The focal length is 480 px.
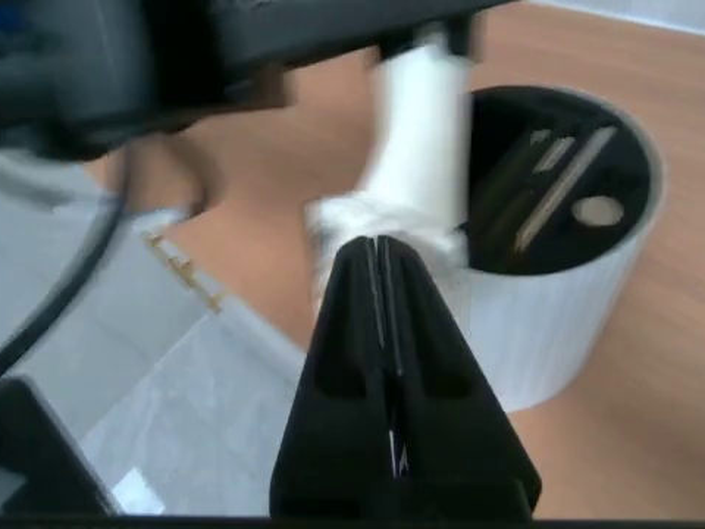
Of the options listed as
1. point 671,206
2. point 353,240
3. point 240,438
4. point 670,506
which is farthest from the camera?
point 240,438

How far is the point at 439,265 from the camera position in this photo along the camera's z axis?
140 mm

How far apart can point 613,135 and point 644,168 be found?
29 millimetres

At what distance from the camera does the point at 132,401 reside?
1472 millimetres

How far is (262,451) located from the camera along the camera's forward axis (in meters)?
1.267

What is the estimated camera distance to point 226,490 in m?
1.241

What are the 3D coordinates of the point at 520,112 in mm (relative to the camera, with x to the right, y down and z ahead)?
(104, -95, 299)

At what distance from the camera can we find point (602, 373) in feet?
1.263

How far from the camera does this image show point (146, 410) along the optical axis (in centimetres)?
144.1

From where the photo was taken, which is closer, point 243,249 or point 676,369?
point 676,369

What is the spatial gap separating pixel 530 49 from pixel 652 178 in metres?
0.464

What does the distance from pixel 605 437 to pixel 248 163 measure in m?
0.510

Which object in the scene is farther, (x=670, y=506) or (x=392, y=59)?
(x=670, y=506)

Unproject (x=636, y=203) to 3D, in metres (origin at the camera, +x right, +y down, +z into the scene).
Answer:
(0.153, -0.033, 0.259)

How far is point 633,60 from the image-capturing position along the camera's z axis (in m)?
0.590

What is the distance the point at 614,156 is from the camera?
10.91 inches

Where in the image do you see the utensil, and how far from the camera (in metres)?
(569, 187), 0.276 metres

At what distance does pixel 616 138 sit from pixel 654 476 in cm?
23.7
